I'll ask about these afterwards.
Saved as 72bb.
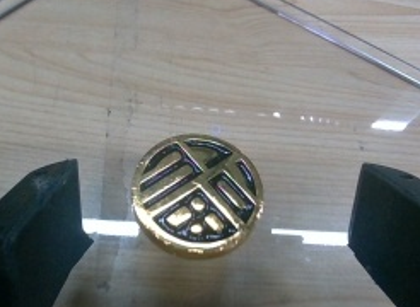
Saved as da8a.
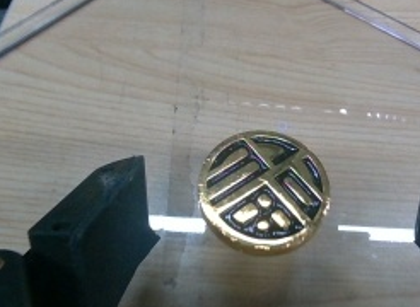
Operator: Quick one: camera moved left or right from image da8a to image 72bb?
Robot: Right
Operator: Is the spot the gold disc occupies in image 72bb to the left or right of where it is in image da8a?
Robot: Left
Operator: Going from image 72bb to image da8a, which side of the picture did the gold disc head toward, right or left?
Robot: Right
